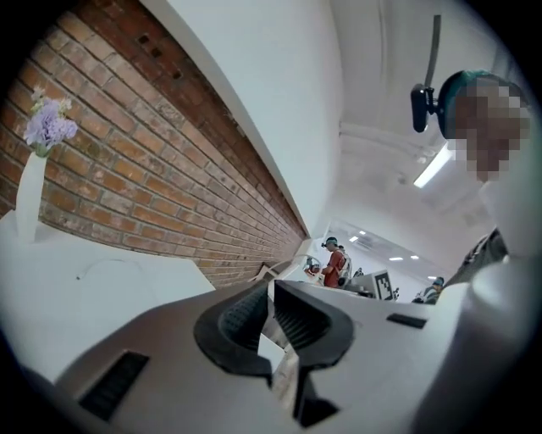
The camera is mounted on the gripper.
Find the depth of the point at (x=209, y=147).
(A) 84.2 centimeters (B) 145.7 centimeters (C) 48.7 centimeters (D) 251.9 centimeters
C
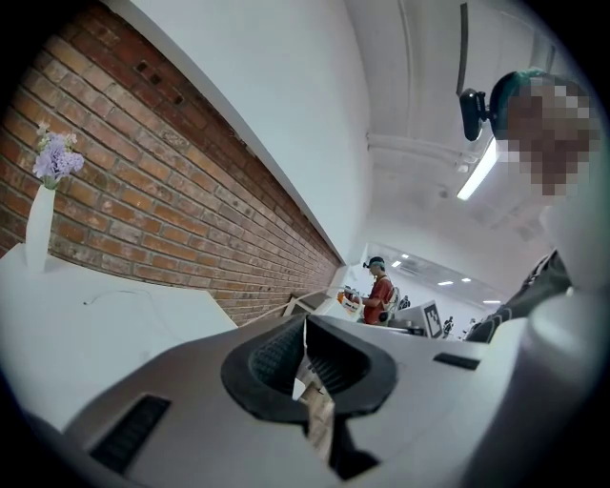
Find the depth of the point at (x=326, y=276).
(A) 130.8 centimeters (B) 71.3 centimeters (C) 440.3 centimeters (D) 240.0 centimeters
D
